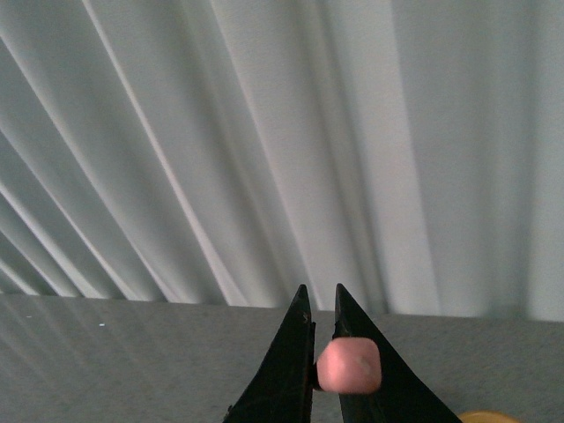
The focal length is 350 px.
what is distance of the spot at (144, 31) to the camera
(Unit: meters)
about 0.412 meters

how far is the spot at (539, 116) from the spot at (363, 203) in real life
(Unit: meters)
about 0.232 meters

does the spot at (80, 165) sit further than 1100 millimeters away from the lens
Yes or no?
no

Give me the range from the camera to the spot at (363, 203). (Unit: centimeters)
about 51.7 centimeters

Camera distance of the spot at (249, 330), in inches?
about 25.3 inches

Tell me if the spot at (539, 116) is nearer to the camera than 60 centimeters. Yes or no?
yes

